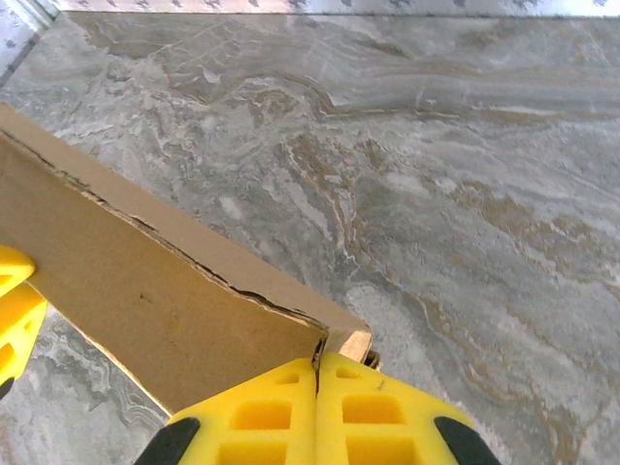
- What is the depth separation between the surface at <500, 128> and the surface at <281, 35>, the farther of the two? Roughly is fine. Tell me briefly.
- Around 12 centimetres, I think.
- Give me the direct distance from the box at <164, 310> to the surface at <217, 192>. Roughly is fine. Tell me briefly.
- Best guess: 26 centimetres.
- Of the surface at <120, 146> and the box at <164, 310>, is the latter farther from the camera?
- no
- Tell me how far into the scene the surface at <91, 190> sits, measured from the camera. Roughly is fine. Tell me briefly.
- Looks like 13 centimetres.
